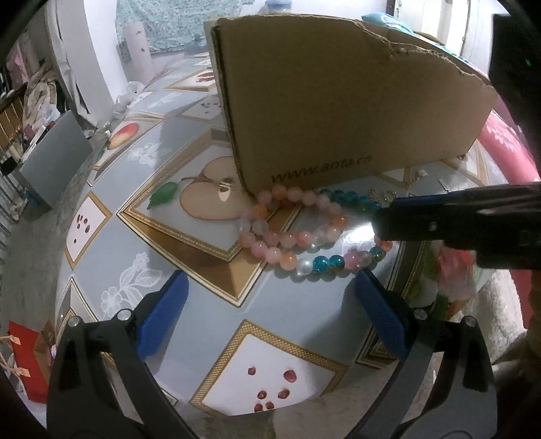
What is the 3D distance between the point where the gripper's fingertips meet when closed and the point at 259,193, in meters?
0.050

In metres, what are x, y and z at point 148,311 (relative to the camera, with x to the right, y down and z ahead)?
(-0.052, 0.040, 0.069)

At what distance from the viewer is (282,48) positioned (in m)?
0.062

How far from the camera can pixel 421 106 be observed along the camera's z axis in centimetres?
9.9

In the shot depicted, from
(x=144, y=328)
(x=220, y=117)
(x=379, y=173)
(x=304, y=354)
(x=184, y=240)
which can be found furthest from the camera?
(x=220, y=117)

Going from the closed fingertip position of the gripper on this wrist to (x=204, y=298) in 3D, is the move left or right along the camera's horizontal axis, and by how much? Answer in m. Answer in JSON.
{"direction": "left", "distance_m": 0.039}

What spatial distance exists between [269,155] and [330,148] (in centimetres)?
3.8

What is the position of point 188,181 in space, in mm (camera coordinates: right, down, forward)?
(-68, -28, 159)

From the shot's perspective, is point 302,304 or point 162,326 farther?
point 302,304

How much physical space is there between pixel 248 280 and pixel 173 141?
6.59 inches

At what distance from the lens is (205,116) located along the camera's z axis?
0.717ft

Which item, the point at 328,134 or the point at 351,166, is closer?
the point at 328,134

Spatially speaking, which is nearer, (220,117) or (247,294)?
(247,294)

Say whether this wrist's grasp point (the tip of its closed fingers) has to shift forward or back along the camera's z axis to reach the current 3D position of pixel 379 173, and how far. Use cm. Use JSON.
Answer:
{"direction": "forward", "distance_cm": 2.7}

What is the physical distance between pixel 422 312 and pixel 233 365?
95mm

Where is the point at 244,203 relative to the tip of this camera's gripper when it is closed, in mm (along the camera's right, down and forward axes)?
(-19, -43, 14)

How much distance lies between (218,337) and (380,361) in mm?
94

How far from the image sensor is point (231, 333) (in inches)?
3.84

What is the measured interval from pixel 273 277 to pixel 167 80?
0.445 meters

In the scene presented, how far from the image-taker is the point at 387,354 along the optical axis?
0.287 ft

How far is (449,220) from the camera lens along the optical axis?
6.7 cm

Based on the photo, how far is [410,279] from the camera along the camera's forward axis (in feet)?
0.356

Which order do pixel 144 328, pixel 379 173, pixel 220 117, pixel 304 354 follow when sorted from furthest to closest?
pixel 220 117
pixel 379 173
pixel 304 354
pixel 144 328

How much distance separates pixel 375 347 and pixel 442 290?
0.065m

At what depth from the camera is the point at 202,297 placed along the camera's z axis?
0.357 feet

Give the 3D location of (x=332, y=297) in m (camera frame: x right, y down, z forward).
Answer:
(0.034, 0.046, 0.107)

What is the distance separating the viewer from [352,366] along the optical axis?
86 millimetres
